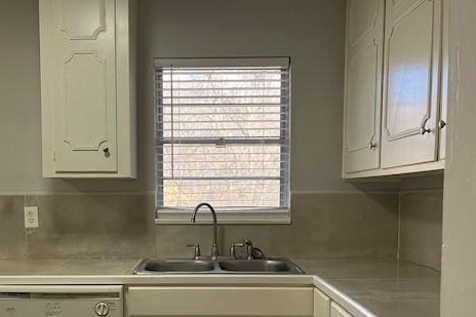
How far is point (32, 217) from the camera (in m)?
2.711
